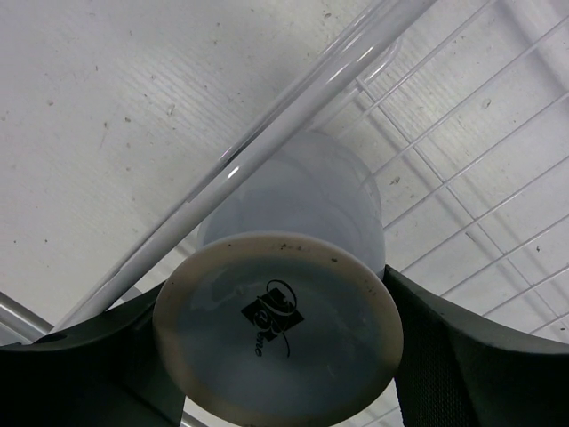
pixel (2, 198) observed depth - 244 mm.
depth of pixel (199, 251) - 87 mm.
the thick rack rail at pixel (293, 107) depth from viewpoint - 202 mm.
the short light blue-grey cup at pixel (280, 330) distance from viewpoint - 95 mm.
farthest of pixel (167, 55) and pixel (75, 263) - Pixel (75, 263).
pixel (427, 105) distance from lens - 198 mm.
